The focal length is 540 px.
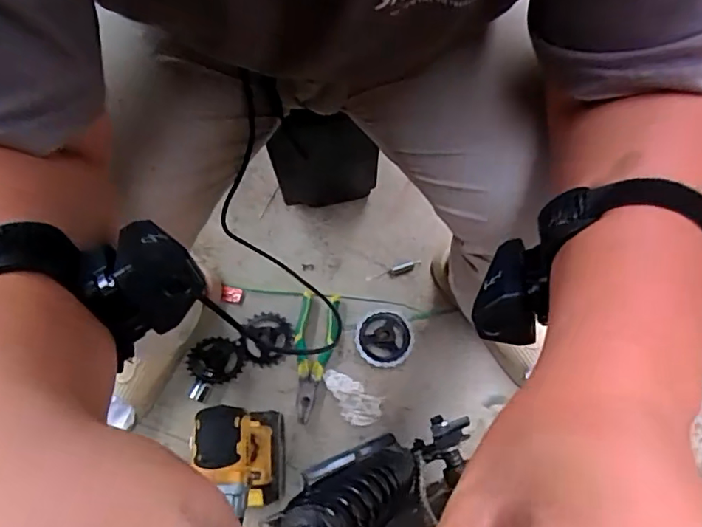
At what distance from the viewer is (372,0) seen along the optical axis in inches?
11.77

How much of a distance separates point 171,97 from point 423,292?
0.542 metres

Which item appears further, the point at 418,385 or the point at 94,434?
the point at 418,385

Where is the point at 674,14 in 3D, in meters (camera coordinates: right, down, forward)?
(0.158, -0.122, 0.263)

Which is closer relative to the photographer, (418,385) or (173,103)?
(173,103)

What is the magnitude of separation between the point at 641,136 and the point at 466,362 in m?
0.556

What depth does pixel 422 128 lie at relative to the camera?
1.526 feet

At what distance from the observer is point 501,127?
39.8 centimetres

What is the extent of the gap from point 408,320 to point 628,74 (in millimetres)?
605

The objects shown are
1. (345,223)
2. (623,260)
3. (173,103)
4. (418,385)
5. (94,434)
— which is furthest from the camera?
(345,223)

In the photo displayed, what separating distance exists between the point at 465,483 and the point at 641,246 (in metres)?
0.138

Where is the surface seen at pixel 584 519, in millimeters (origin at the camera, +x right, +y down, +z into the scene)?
(55, 61, 128)

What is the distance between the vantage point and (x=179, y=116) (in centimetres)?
43.2

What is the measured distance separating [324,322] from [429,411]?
212 millimetres

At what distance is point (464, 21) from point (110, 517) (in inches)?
15.97

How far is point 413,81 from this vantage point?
46.0cm

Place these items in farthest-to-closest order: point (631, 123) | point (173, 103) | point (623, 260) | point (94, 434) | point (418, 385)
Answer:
point (418, 385) → point (173, 103) → point (631, 123) → point (623, 260) → point (94, 434)

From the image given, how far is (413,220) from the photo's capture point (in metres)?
0.927

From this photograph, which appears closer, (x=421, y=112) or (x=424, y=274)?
(x=421, y=112)

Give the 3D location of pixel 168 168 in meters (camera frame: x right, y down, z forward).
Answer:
(-0.145, -0.075, 0.431)

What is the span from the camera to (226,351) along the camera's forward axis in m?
0.831

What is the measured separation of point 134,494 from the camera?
13.5 cm

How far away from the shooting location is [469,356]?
82.5 centimetres
